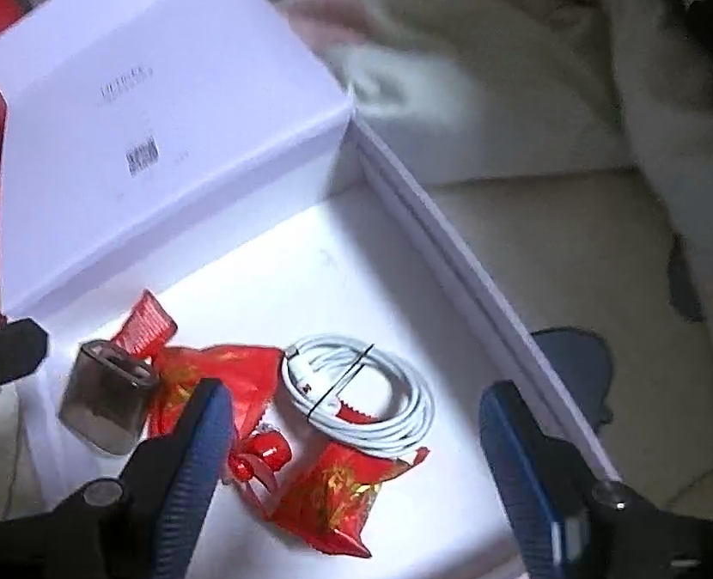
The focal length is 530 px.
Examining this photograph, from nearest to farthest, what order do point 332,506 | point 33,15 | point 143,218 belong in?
point 332,506
point 143,218
point 33,15

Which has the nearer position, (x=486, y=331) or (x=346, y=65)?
(x=486, y=331)

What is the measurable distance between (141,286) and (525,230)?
0.712 ft

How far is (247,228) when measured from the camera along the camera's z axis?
0.291m

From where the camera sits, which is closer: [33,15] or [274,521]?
[274,521]

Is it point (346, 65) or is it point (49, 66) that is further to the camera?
point (49, 66)

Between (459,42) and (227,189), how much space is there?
0.470ft

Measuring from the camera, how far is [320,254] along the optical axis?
11.45 inches

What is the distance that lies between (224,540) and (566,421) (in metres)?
0.169

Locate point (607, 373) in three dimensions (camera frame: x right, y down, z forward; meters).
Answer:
(0.125, 0.043, 0.243)

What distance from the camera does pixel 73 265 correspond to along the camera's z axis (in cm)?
24.9

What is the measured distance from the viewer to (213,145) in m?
0.262

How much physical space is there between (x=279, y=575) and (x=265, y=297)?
146 mm

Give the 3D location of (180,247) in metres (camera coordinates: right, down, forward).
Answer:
(-0.095, -0.022, 0.277)

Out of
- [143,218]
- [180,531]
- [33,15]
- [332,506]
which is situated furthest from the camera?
[33,15]

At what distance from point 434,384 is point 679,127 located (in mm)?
167

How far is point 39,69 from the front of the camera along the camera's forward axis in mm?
350

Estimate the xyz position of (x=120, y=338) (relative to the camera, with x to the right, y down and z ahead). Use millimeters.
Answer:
(-135, 30, 284)

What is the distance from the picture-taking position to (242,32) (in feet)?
1.008

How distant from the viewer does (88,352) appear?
0.244 meters

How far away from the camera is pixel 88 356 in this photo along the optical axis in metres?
0.246

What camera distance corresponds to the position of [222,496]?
0.806ft

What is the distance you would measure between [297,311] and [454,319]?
8.2 centimetres
